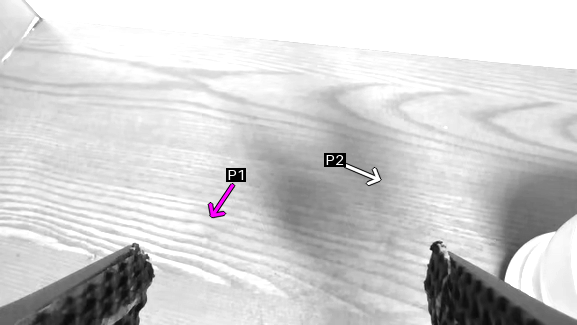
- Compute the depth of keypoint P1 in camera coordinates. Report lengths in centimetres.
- 32.6 cm
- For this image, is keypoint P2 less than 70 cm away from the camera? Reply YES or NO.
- YES
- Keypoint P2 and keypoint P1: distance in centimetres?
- 19.2 cm
